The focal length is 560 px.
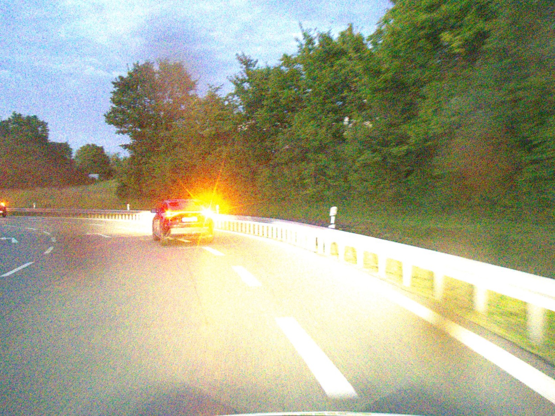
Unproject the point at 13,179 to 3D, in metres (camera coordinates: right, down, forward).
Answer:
(-35.20, -3.63, 75.84)

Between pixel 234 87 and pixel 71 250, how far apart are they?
19.1 meters

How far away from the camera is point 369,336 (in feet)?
21.4

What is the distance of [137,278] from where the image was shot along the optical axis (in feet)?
39.2

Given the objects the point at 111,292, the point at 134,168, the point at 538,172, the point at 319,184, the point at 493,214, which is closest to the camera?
the point at 111,292

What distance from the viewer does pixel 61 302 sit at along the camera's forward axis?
9.13 m

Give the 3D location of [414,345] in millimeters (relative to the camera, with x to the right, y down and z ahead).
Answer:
(1509, 1449, 6129)

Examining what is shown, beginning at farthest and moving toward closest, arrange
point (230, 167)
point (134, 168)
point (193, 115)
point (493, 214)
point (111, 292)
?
point (134, 168) → point (193, 115) → point (230, 167) → point (493, 214) → point (111, 292)

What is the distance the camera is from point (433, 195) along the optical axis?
1789cm

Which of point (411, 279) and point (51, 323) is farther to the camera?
point (411, 279)

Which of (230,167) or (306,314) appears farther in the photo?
(230,167)

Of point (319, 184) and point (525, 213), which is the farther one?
point (319, 184)

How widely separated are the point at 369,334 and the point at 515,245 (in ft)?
17.7

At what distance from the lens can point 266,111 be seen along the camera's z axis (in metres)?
34.3

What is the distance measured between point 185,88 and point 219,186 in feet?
47.6

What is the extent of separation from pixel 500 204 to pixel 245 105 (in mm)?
22295

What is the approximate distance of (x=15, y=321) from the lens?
780 cm

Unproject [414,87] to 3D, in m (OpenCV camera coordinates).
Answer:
(5.11, -4.29, 20.70)

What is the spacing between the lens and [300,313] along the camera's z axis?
784cm

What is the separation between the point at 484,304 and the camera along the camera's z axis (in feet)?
24.2

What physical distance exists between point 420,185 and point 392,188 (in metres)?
1.41

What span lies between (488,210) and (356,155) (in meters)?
8.10

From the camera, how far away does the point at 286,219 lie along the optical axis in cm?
2296
